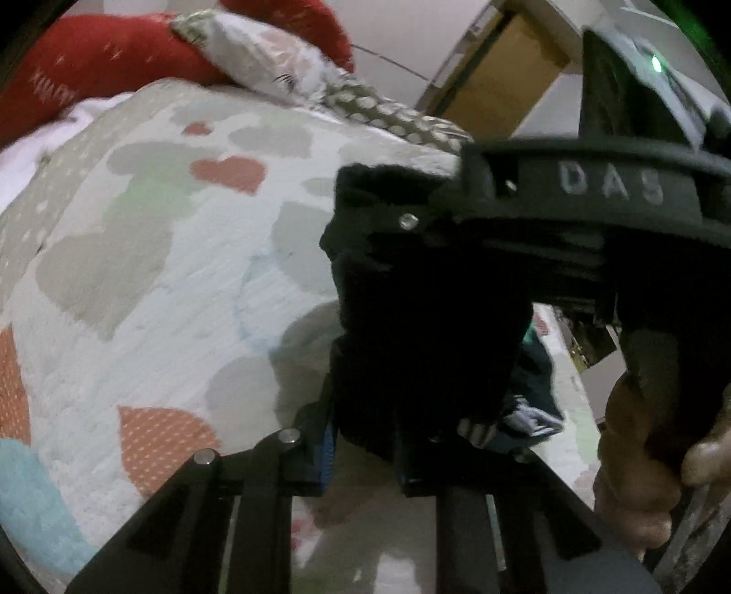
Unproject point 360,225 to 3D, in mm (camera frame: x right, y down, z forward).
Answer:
(-1, -25, 83)

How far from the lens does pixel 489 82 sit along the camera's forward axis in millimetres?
1774

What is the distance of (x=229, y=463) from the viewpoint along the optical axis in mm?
70

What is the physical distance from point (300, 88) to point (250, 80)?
0.116 m

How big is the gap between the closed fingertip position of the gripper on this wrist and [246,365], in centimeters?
7.5

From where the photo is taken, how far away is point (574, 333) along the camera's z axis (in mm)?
1247

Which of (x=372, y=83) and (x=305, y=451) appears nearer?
(x=305, y=451)

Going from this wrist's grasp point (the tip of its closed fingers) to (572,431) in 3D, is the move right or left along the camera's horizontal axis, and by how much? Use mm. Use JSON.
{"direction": "right", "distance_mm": 271}

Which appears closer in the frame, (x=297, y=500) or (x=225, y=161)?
(x=297, y=500)

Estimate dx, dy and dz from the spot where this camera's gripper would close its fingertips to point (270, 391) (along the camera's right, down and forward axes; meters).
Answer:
(-0.054, 0.015, 0.023)

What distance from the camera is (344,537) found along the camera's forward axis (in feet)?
0.384

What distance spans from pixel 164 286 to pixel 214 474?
14.4cm

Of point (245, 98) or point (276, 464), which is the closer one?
point (276, 464)

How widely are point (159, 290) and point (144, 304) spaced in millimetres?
15

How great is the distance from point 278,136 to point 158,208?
0.761 feet

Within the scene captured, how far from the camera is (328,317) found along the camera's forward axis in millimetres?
205

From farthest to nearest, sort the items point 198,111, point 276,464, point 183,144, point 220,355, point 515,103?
point 515,103 → point 198,111 → point 183,144 → point 220,355 → point 276,464

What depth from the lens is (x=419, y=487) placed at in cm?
6.4

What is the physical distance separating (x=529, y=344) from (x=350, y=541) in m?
0.237

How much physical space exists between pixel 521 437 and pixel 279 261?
251 mm

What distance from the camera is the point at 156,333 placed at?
13.7 centimetres

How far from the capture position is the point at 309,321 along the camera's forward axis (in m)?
0.195

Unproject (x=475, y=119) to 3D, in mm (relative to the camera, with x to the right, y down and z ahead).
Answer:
(1107, -1841, 2154)

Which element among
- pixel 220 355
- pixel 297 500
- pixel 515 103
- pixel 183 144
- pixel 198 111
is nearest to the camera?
pixel 297 500

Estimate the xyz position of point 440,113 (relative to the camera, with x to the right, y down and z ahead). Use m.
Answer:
(0.726, -1.821, 2.109)

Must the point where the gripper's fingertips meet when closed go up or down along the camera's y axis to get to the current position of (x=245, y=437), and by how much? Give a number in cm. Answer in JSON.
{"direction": "down", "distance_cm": 3.6}

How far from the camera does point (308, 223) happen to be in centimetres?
25.6
